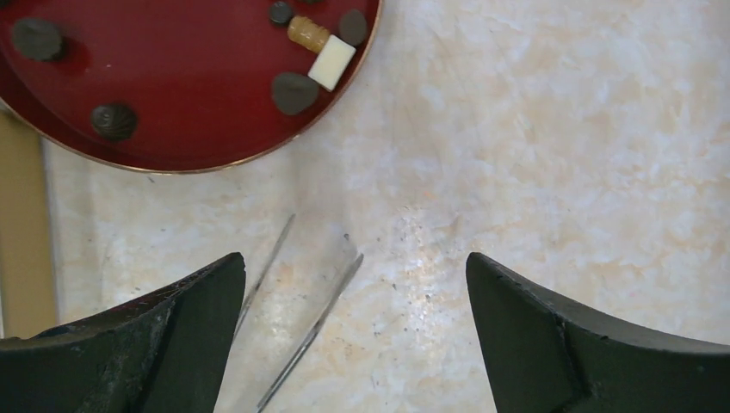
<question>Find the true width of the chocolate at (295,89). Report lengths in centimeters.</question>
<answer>3.4</answer>
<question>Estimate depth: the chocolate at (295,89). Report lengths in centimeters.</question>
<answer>27.4</answer>
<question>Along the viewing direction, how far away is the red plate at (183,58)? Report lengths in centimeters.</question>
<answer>28.3</answer>
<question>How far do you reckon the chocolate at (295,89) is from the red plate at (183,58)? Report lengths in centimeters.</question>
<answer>9.3</answer>
